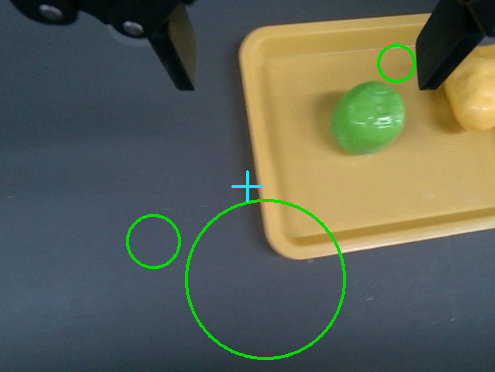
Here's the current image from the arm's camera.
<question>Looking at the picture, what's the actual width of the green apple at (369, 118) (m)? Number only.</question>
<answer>0.084</answer>
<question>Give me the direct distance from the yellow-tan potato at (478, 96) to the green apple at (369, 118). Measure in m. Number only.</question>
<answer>0.132</answer>
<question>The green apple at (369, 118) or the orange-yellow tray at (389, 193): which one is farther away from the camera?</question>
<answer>orange-yellow tray</answer>
